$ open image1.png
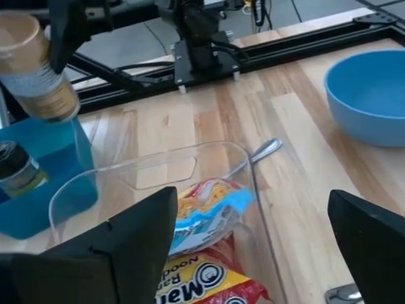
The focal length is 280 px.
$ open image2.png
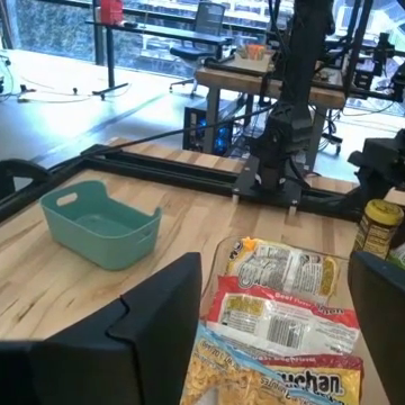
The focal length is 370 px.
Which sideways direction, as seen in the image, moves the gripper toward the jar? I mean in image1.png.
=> left
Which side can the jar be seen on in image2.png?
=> right
